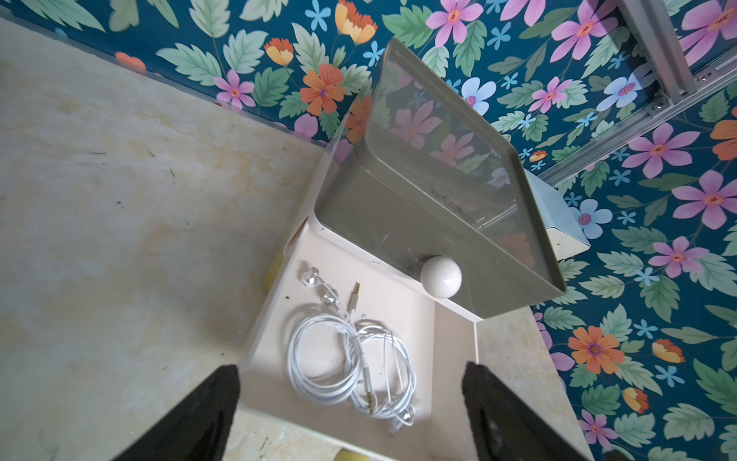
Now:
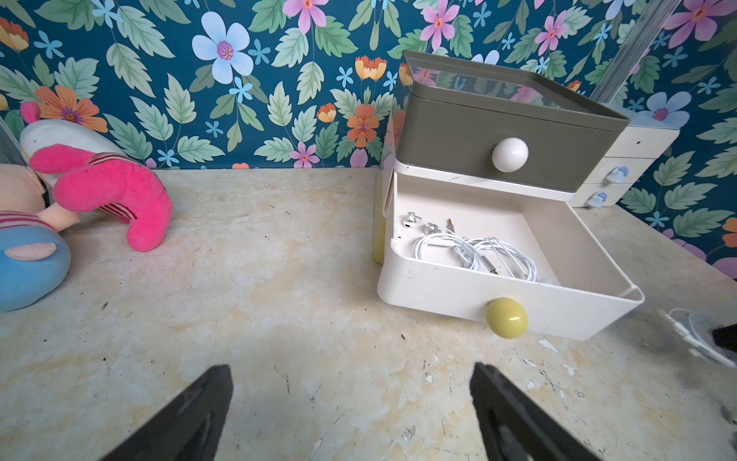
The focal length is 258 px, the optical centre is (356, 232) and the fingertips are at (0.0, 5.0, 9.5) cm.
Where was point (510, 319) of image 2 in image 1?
out of view
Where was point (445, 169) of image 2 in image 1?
[366, 249]
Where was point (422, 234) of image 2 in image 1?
[317, 301]
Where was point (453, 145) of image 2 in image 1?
[384, 233]
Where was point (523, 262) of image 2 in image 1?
[407, 373]
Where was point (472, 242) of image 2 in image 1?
[364, 334]
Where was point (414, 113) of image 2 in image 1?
[348, 177]
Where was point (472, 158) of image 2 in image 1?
[400, 255]
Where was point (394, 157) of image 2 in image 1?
[313, 208]
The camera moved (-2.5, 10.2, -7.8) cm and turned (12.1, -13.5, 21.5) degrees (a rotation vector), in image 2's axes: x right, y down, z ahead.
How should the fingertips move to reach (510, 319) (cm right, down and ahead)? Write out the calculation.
Same point in image 1: out of view, so can't triangulate
Depth by eye ≈ 19.2 cm
Right of the camera ≈ 11.5 cm
Down from the camera ≈ 6.1 cm
From the fingertips = (right, down, depth) − fingertips = (11.5, 6.1, 19.2) − (0.0, 5.0, 9.5) = (11.5, 1.1, 9.7) cm
Between the fingers? no
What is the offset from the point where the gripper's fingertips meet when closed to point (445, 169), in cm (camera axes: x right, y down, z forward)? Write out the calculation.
Same point in image 1: (366, 249)
Lens distortion: small
With the camera's turn undone = (366, 249) rotated by (-12.1, 13.5, -21.5) degrees = (446, 289)
Disparity in y = 289 − 169 = 120 px
Pixels from centre = 289 − 232 = 57 px
Depth = (focal length × move down − pixels from centre × move ahead) ÷ disparity = (258 × 10.2 − 57 × (-7.8)) ÷ 120 = (2631.6 − (-444.6)) ÷ 120 = 3076.2 ÷ 120 = 25.6 cm
Right of the camera ≈ 8.9 cm
Down from the camera ≈ -5.9 cm
From the fingertips = (right, down, depth) − fingertips = (8.9, -5.9, 25.6) − (0.0, 5.0, 9.5) = (8.9, -10.9, 16.1) cm
Between the fingers? no
